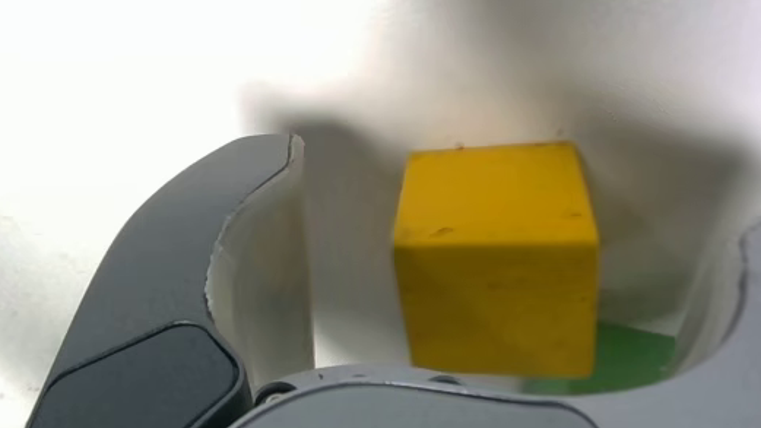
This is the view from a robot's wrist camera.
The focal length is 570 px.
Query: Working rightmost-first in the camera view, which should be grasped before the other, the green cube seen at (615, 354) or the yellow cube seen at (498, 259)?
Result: the green cube
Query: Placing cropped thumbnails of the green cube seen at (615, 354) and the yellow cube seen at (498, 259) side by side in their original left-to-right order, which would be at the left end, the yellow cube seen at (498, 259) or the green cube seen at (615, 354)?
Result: the yellow cube
